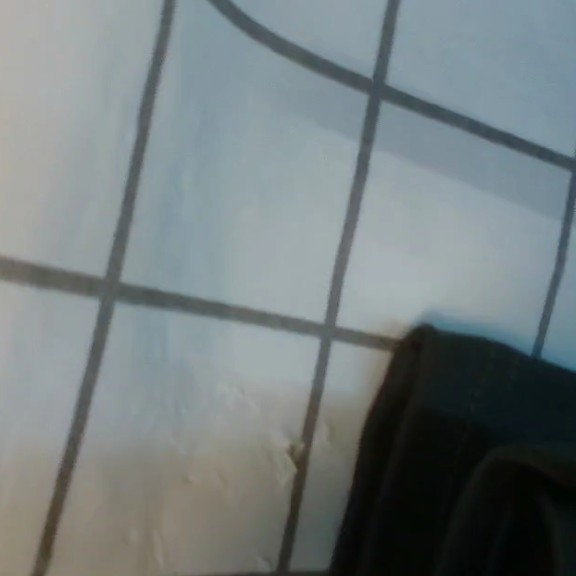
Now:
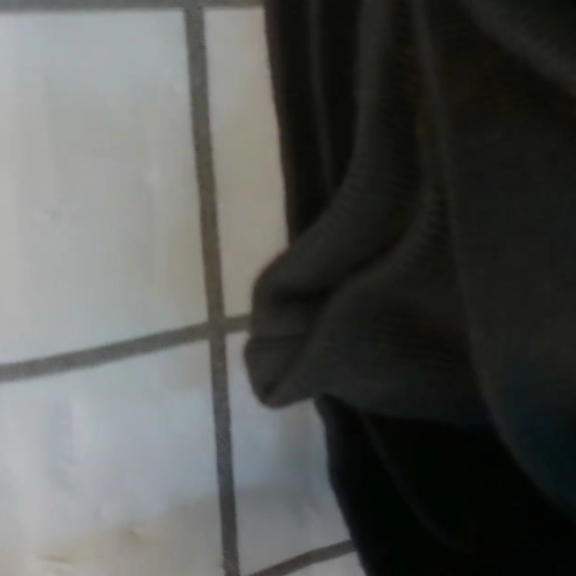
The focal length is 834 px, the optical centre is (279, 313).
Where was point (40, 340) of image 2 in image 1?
out of view
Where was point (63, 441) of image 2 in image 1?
out of view
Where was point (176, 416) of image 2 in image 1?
out of view
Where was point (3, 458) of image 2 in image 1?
out of view
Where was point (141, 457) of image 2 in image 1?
out of view
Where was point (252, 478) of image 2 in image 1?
out of view
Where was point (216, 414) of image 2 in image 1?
out of view
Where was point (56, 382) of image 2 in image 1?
out of view
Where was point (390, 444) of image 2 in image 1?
out of view
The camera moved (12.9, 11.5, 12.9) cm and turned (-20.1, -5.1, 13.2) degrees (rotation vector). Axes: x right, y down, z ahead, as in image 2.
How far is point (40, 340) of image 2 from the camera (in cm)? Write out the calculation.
In image 1: out of view, so can't triangulate
Estimated depth ≈ 9.9 cm
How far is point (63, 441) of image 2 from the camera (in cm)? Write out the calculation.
In image 1: out of view, so can't triangulate
Estimated depth ≈ 10.3 cm
